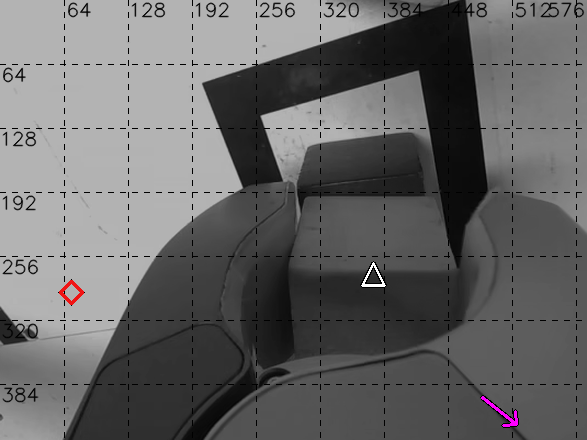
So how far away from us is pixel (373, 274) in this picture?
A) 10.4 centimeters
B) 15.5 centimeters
A) 10.4 centimeters
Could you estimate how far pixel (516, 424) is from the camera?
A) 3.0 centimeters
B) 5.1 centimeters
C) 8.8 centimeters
B) 5.1 centimeters
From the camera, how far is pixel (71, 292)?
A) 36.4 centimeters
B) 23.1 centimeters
B) 23.1 centimeters
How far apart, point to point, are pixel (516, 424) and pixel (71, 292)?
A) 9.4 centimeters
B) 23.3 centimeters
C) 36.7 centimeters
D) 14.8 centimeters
B) 23.3 centimeters
